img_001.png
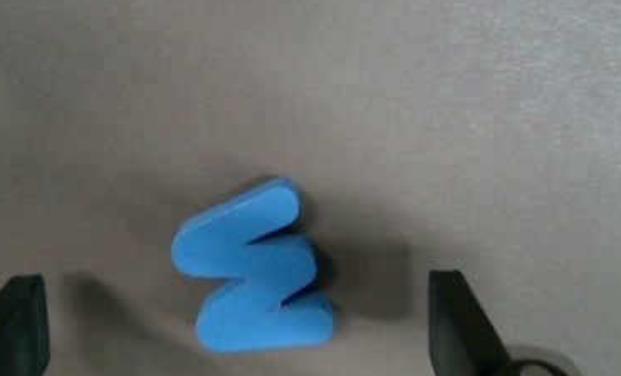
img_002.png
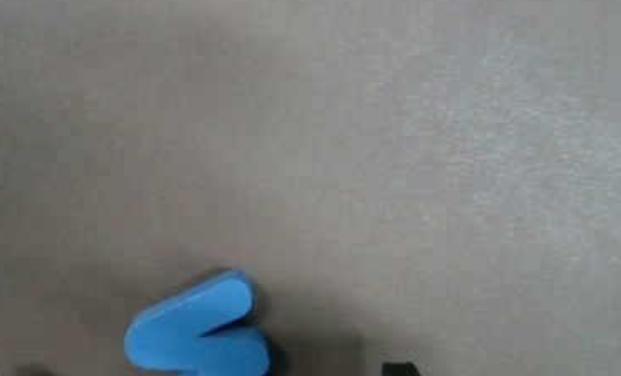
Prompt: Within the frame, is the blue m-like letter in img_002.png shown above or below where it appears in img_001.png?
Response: below

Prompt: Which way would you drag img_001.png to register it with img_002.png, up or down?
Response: down

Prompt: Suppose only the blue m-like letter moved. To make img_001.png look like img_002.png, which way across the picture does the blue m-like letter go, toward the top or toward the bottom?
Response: toward the bottom

